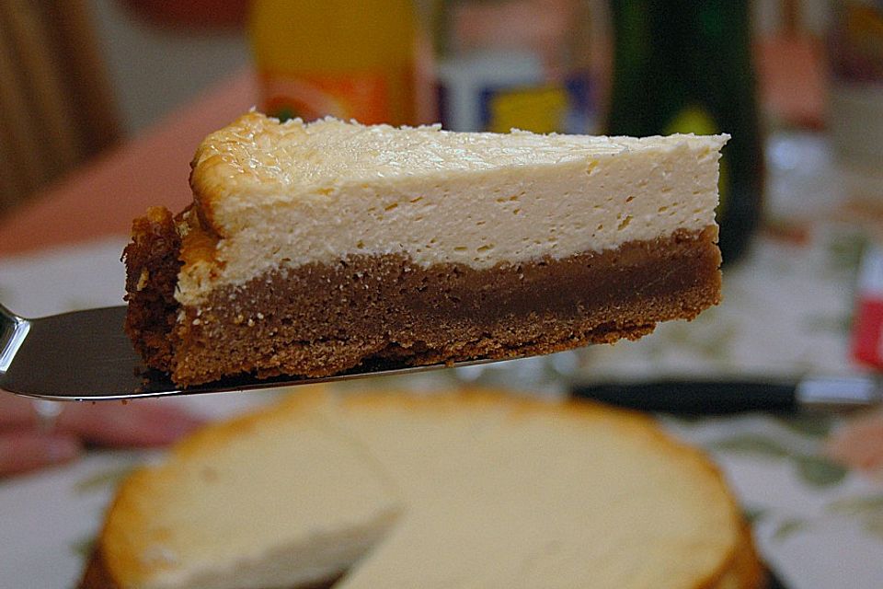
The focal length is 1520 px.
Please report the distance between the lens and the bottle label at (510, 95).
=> I'd say 69.1 centimetres.
